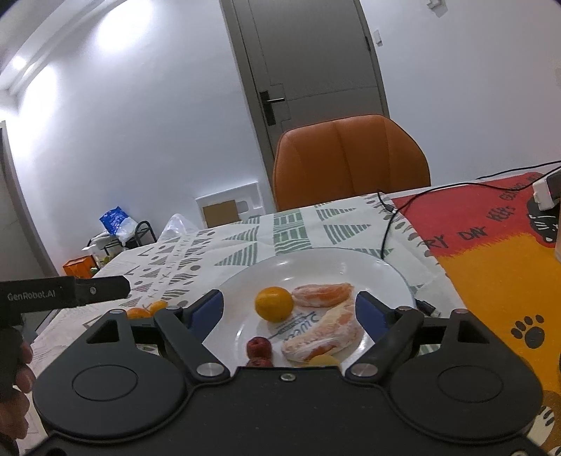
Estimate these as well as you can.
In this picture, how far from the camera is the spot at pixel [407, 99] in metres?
Estimated at 1.21 metres.
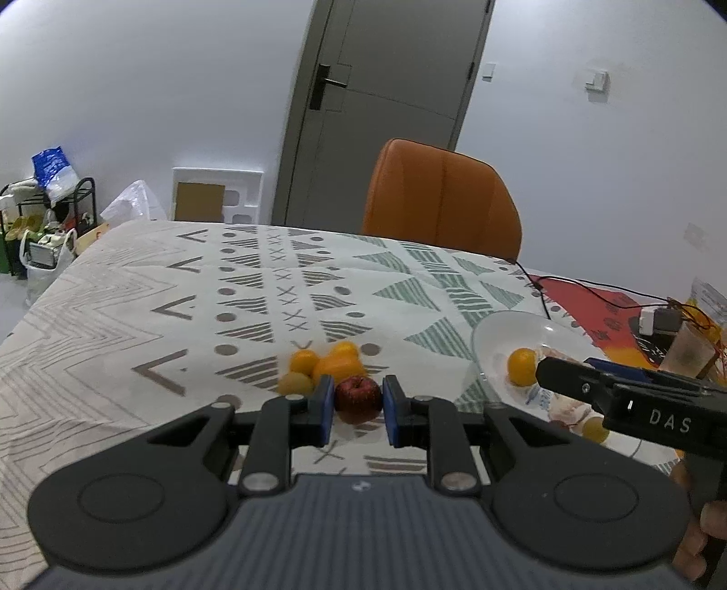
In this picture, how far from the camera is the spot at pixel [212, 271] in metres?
Estimated at 0.35 metres.
